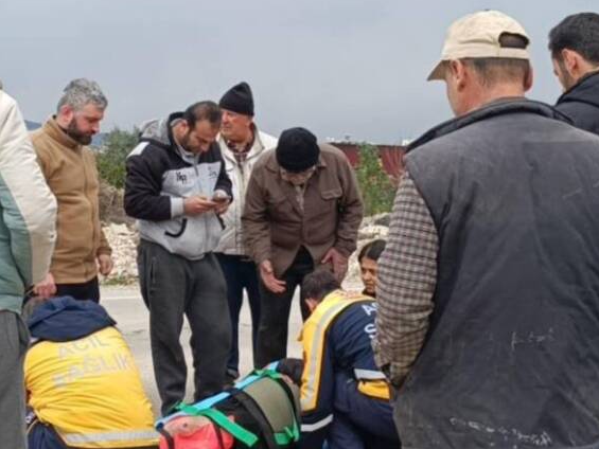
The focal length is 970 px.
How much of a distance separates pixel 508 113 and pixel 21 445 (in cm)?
191

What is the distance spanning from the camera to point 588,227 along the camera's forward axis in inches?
92.2

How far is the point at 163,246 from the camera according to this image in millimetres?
5573

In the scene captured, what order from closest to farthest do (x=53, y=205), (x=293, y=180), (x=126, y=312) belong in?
(x=53, y=205)
(x=293, y=180)
(x=126, y=312)

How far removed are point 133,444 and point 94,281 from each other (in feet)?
5.50

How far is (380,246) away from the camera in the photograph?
5.12 meters

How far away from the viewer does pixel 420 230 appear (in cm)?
230

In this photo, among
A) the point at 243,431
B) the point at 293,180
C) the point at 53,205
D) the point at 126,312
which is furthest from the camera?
the point at 126,312

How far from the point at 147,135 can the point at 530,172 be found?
3753 mm

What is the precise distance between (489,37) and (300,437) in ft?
9.59

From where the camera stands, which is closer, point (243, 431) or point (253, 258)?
point (243, 431)

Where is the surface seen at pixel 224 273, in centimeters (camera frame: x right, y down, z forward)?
(-49, 32, 626)

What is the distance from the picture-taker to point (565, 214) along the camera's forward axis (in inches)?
90.8

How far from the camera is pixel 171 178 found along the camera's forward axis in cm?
561

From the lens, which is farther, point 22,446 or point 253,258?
point 253,258

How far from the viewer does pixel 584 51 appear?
3.38m

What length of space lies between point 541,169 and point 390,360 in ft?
1.90

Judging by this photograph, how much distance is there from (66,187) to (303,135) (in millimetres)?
1534

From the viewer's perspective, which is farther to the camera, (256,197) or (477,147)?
(256,197)

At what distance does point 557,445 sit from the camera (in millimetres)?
2321

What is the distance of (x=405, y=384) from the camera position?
8.01ft

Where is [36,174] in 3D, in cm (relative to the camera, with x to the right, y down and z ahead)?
(-84, -16, 305)

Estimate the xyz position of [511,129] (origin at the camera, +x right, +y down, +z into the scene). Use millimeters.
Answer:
(498, -225, 2350)
